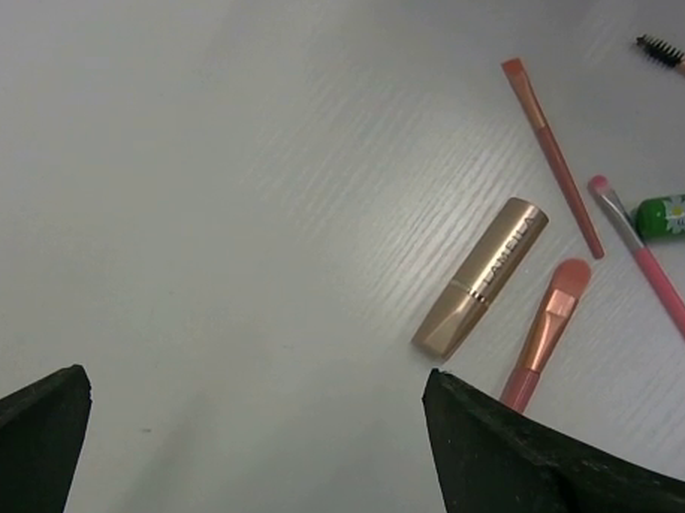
Is the brush at (654, 47) within a radius of 0.2 m around the gripper fingertips?

no

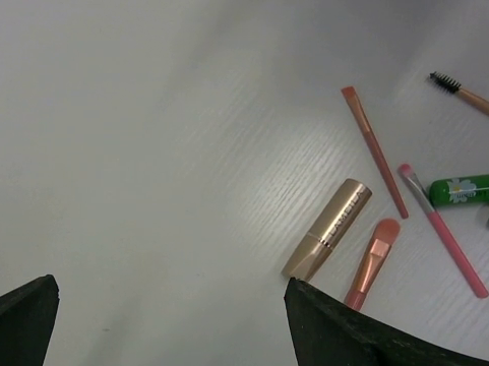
Is the brush at (405, 169) within a radius of 0.38 m around the gripper fingertips?

yes

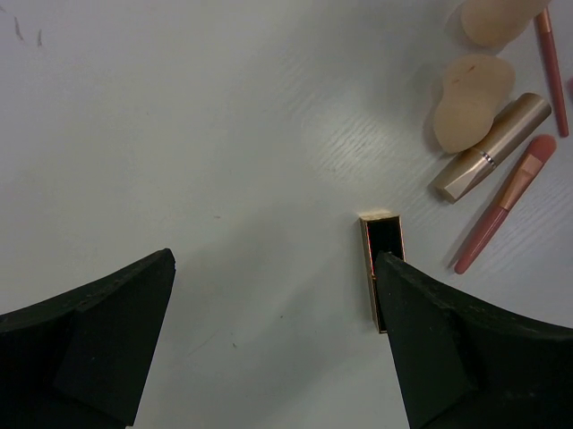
Is the lipstick at (524, 115) within a radius of 0.4 m around the gripper fingertips?

yes

